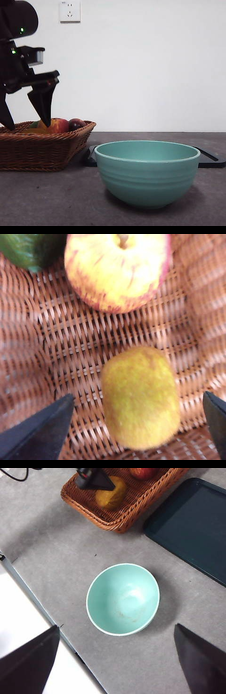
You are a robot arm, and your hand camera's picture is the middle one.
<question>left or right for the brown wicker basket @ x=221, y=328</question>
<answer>right</answer>
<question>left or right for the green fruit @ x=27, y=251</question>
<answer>left</answer>
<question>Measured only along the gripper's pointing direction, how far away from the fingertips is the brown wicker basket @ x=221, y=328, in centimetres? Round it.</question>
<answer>6</answer>
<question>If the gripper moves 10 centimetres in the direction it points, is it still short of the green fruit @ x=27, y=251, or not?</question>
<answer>no</answer>
